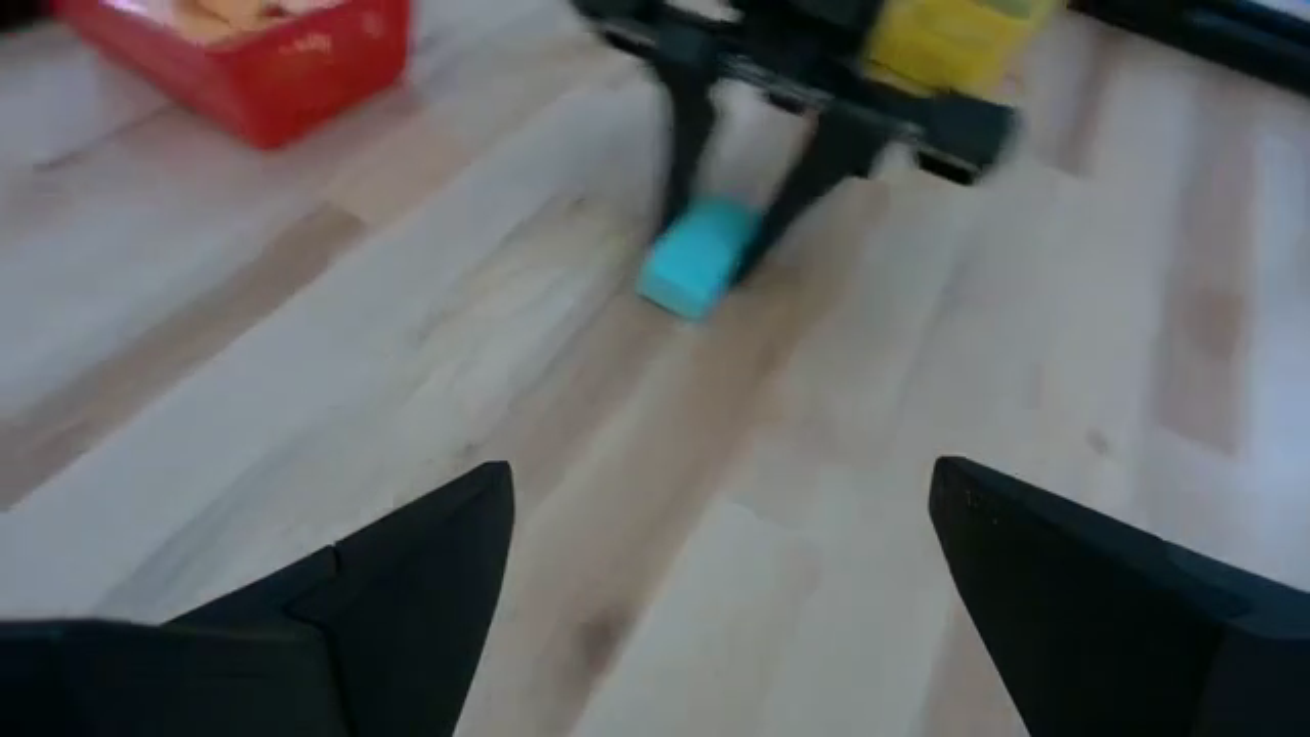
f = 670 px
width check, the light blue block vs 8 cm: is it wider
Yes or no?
no
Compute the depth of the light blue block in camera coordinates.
Somewhere near 27.0 cm.
